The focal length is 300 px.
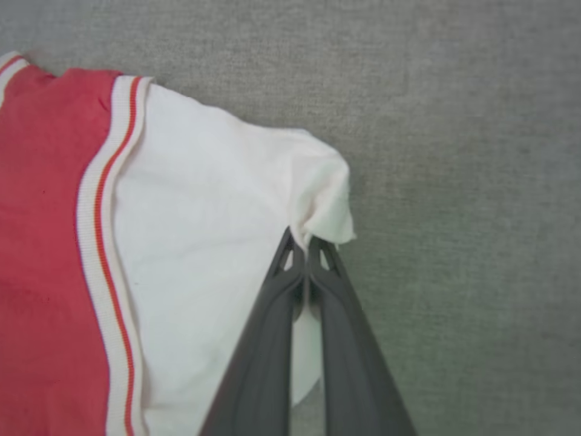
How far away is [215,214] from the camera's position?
4.84 inches

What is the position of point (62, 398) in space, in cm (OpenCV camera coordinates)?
(-10.7, 8.5, 13.7)

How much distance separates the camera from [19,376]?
0.14m

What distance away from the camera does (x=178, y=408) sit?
12.6cm

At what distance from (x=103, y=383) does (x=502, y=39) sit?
0.22 m

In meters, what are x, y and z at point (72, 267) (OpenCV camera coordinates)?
(-0.100, 0.023, 0.136)

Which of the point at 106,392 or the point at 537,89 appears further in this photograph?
the point at 106,392

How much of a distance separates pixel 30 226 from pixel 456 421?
8.05 inches

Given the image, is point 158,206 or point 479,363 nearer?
point 479,363

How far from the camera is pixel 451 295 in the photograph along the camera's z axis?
0.11 metres

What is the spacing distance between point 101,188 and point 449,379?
16.5 cm

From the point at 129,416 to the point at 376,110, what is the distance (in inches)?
6.59

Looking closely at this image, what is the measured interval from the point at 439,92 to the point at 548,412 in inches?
5.04

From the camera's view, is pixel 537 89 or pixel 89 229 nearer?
pixel 537 89

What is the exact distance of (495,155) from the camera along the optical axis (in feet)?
0.35

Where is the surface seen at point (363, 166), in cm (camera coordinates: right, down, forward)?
(2.9, -2.0, 11.4)

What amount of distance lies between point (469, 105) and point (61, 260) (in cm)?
18.8

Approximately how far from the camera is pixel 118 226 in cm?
13.4

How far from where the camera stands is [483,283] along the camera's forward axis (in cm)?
10.6

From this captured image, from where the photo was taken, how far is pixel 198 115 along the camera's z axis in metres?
0.12

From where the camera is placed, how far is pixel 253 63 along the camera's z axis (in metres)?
0.12
